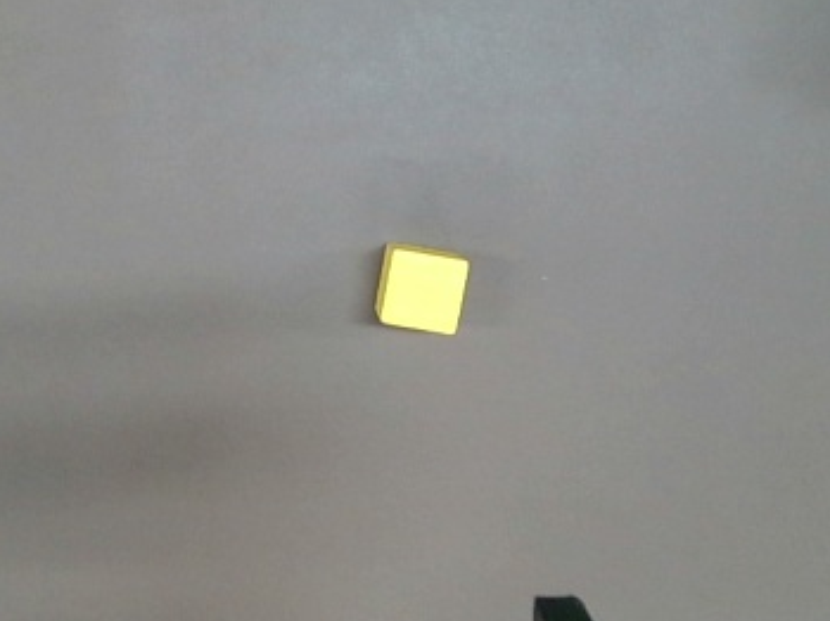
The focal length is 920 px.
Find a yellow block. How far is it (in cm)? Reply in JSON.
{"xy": [423, 285], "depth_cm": 59.7}
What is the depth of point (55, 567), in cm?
66.7
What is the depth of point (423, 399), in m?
0.653
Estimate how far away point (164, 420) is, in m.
0.652
